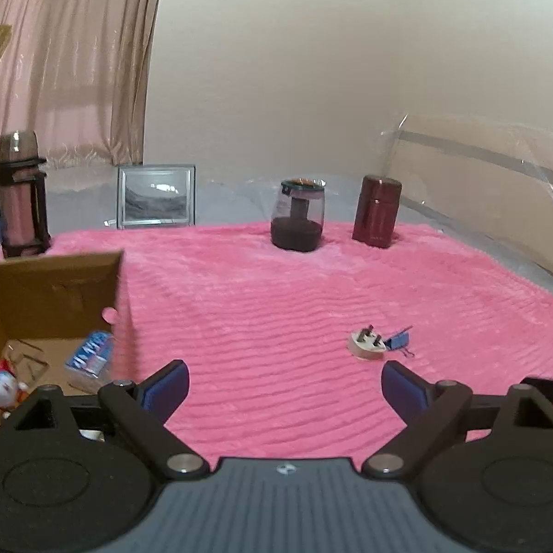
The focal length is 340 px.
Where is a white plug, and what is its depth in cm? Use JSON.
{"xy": [367, 345], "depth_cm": 46.2}
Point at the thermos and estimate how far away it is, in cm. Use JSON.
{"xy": [20, 196], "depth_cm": 55.5}
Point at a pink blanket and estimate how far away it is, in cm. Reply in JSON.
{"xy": [276, 284], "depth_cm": 61.8}
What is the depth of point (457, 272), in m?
0.79
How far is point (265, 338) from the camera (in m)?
0.48
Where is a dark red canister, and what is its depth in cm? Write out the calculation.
Pixel: (376, 210)
Opposite edges: (357, 207), (397, 215)
Apparent size = sqrt((397 - 357)**2 + (215 - 207)**2) = 41 px
Real size ~ 11.0 cm
Distance from the camera = focal length * real size / apparent size = 340 * 11.0 / 41 = 91.2 cm
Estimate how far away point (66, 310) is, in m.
0.39
